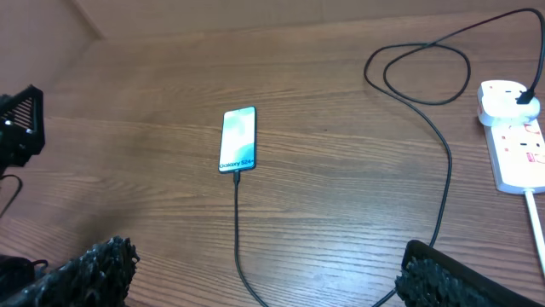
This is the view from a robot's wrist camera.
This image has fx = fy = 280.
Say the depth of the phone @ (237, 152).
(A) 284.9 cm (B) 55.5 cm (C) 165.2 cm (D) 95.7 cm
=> (B)
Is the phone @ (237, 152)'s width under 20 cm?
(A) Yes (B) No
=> (A)
